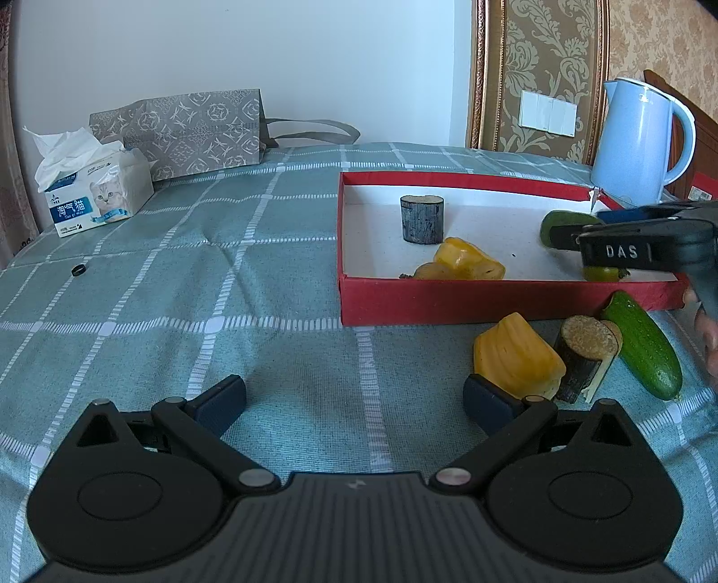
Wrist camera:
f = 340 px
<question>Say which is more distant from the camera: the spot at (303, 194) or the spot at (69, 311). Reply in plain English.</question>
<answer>I'd go with the spot at (303, 194).</answer>
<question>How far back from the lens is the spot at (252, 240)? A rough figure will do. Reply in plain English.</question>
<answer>I'd say 27 cm.</answer>
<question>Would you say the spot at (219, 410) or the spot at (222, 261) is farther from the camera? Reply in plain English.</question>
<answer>Looks like the spot at (222, 261).</answer>
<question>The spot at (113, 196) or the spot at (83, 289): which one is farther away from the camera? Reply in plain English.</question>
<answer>The spot at (113, 196) is further away.</answer>
